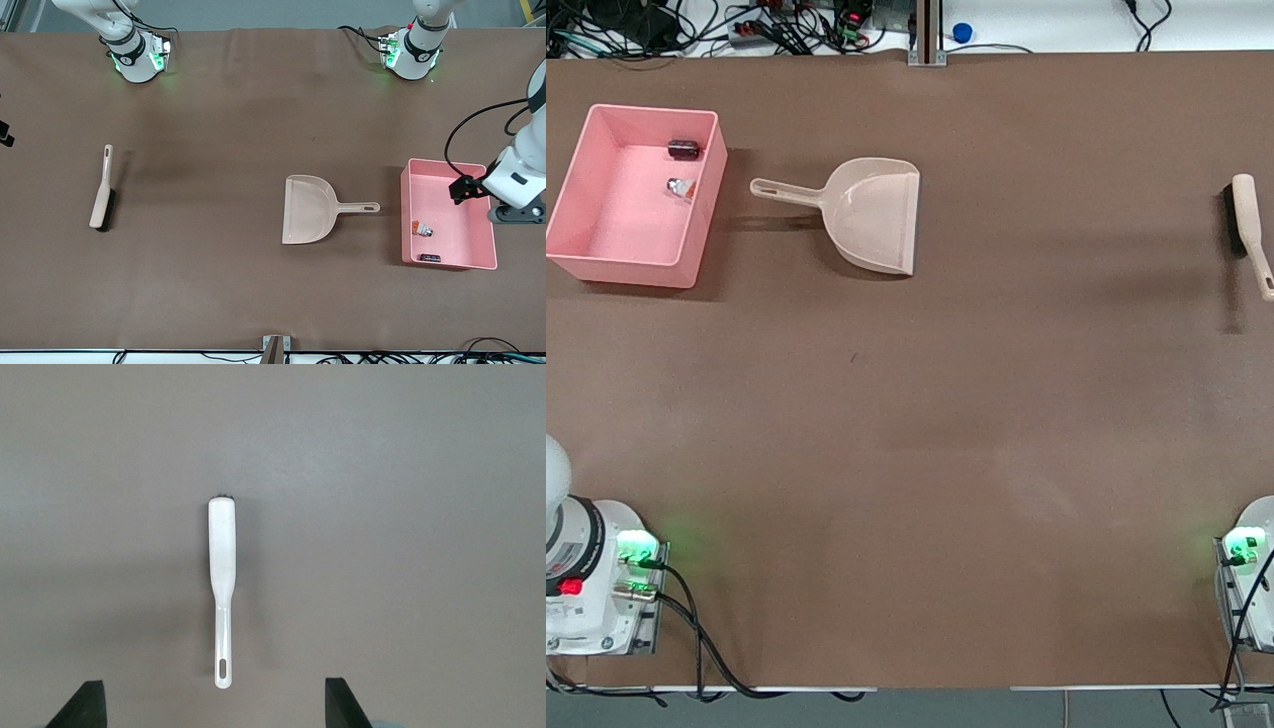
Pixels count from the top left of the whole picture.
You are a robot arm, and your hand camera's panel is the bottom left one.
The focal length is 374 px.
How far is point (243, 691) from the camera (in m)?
0.628
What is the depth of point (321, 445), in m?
0.575
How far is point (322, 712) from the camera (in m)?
0.632
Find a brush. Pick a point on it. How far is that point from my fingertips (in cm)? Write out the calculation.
Where the fingertips would meet: pixel (215, 685), depth ≈ 16.4 cm
Brush: pixel (221, 588), depth ≈ 55.2 cm
Ahead = object depth − fingertip depth = 55.2 − 16.4 = 38.8 cm
Right of the fingertips ≈ -1.6 cm
Down from the fingertips ≈ -0.3 cm
Distance = √(ahead² + right² + down²) = √(38.8² + (-1.6)² + (-0.3)²) = 38.8 cm
